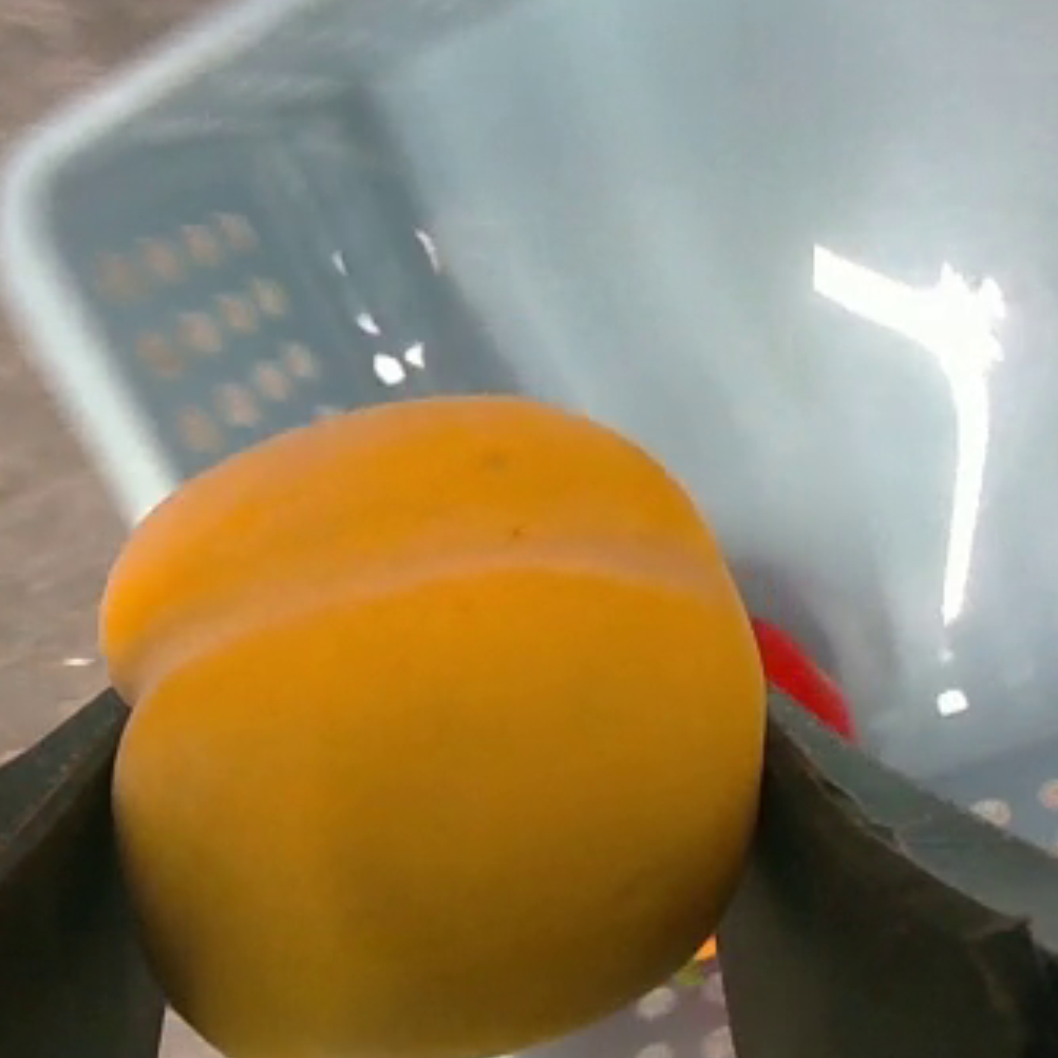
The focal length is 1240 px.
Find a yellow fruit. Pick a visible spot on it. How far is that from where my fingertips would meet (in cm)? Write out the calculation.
Where the fingertips would meet: at (446, 673), depth ≈ 14.9 cm
Yellow fruit: at (432, 647), depth ≈ 9.9 cm
Ahead = object depth - fingertip depth = 9.9 - 14.9 = -5.0 cm
Right of the fingertips ≈ -0.1 cm
Down from the fingertips ≈ -0.8 cm
Total distance = √(ahead² + right² + down²) = √((-5.0)² + (-0.1)² + (-0.8)²) = 5.1 cm
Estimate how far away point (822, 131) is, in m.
0.238
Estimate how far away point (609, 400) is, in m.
0.266
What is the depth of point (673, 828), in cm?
10.5
